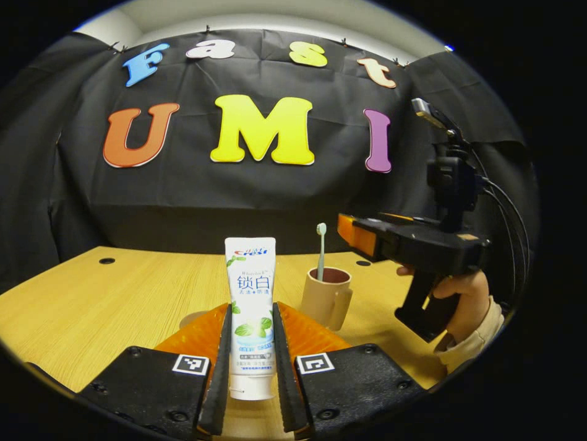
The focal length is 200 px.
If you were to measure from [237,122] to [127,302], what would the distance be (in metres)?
0.637

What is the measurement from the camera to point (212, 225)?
1.890ft

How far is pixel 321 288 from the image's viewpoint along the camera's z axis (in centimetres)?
26.6

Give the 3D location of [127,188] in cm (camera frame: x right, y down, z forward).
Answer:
(-52.0, -12.4, 46.1)

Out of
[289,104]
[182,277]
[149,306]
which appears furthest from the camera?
[289,104]

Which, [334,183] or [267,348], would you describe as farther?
[334,183]

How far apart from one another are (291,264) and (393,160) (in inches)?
24.52

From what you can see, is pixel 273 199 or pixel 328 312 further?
pixel 273 199

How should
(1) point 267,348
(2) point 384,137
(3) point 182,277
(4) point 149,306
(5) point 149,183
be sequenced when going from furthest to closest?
(2) point 384,137 → (5) point 149,183 → (3) point 182,277 → (4) point 149,306 → (1) point 267,348

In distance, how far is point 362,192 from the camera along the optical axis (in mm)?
713

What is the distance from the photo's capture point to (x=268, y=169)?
607mm

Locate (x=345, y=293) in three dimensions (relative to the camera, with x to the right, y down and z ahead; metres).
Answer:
(0.077, 0.113, 0.254)

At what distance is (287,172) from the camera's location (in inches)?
24.69

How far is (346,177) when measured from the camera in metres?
0.686

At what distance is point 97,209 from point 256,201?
0.569m

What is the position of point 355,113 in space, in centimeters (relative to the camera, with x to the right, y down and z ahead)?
(27.4, -48.1, 66.3)

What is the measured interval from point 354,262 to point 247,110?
675 mm

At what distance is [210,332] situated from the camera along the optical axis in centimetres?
8.9

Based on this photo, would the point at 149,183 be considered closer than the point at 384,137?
Yes

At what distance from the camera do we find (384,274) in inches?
20.76

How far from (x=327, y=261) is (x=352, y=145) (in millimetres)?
480

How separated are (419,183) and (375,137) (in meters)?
0.315

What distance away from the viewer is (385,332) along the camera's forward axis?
0.254 metres
